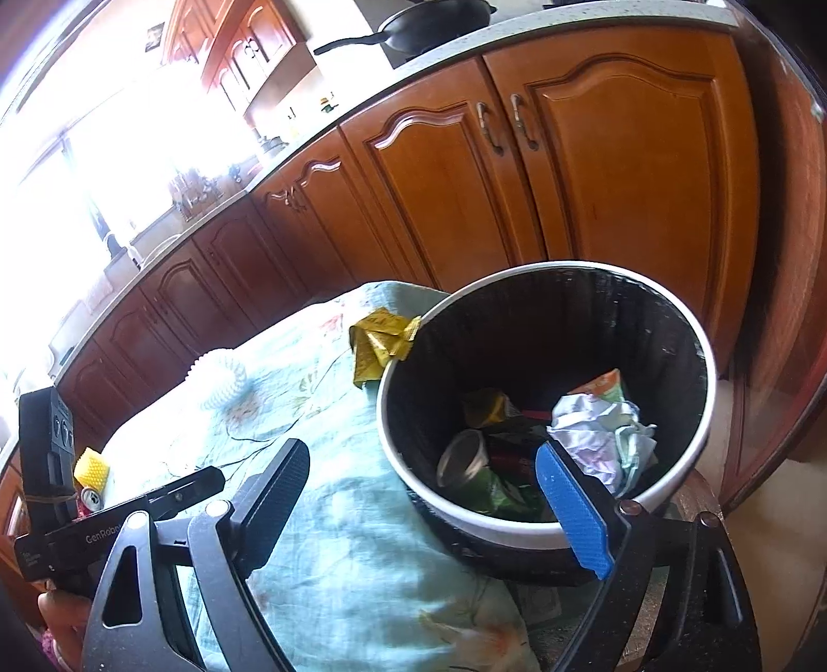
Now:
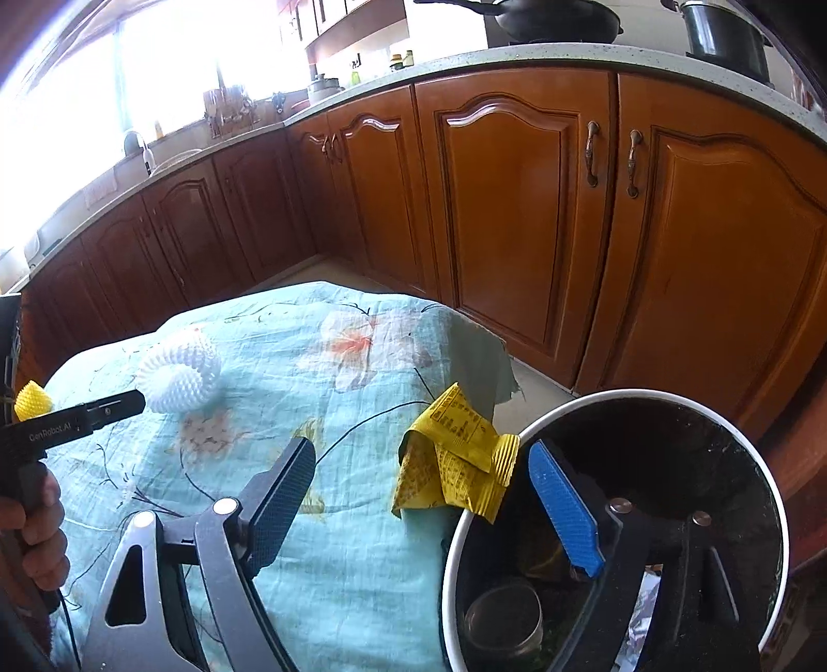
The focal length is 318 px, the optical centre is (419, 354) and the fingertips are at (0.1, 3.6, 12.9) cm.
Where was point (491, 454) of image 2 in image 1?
[403, 329]
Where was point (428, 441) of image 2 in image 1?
[364, 334]
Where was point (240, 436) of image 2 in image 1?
[266, 400]
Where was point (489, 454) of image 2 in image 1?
[401, 329]
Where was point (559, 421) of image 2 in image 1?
[458, 303]
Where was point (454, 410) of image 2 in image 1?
[377, 314]
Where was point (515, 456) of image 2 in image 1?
[418, 326]
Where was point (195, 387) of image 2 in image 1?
[230, 383]
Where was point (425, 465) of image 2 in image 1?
[366, 349]
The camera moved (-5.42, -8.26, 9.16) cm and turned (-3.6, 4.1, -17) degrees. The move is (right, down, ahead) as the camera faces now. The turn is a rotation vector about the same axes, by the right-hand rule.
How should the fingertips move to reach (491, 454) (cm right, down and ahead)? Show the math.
Match in image 1: (403, 329)
Lens distortion: small
Corrected for the turn = (403, 329) rotated by (3.6, -4.1, 17) degrees = (391, 302)
Parallax in y = 302 - 454 = -152 px
Pixels from centre = 302 - 354 = -52 px
Depth = (focal length × move down - pixels from centre × move ahead) / parallax = (318 × (-8.26) - (-52) × 9.16) / (-152) = (-2626.68 - (-476.32)) / (-152) = -2150.36 / (-152) = 14.1 cm
Right of the camera ≈ 3.4 cm
Down from the camera ≈ 4.7 cm
From the fingertips = (right, down, depth) - fingertips = (3.4, 4.7, 14.1) - (0.1, 3.6, 12.9) = (3.3, 1.1, 1.2) cm
If I closed now, would that point be between the fingertips? maybe
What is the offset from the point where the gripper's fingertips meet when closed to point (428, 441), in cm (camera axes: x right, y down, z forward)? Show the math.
Match in image 1: (364, 334)
Lens distortion: small
Corrected for the turn = (364, 334) rotated by (3.6, -4.1, 17) degrees = (352, 295)
Parallax in y = 295 - 441 = -146 px
Pixels from centre = 295 - 354 = -59 px
Depth = (focal length × move down - pixels from centre × move ahead) / parallax = (318 × (-8.26) - (-59) × 9.16) / (-146) = (-2626.68 - (-540.44)) / (-146) = -2086.24 / (-146) = 14.3 cm
Right of the camera = (x - centre x) × depth / focal length = (428 - 419) × 14.3 / 318 = 0.4 cm
Down from the camera = (y - centre y) × depth / focal length = (441 - 354) × 14.3 / 318 = 3.9 cm
From the fingertips = (right, down, depth) - fingertips = (0.4, 3.9, 14.3) - (0.1, 3.6, 12.9) = (0.3, 0.3, 1.4) cm
If I closed now, would that point be between the fingertips? maybe
